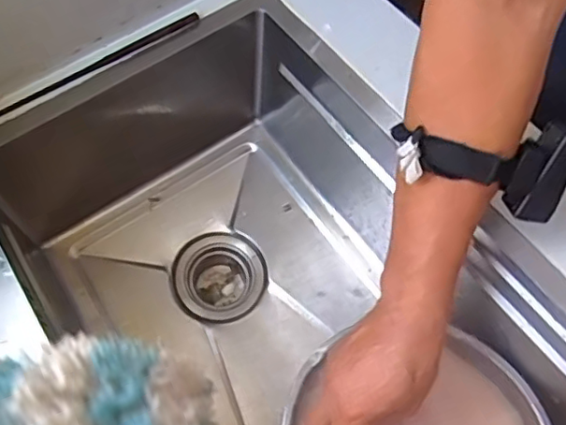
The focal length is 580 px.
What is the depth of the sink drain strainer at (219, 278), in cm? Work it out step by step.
Edge pixels: (169, 278), (268, 278)
True size ~ 12.6 cm
Size in pixels = 268 - 169 = 99 px
Distance = focal length * true size / size in pixels = 580 * 12.6 / 99 = 73.8 cm
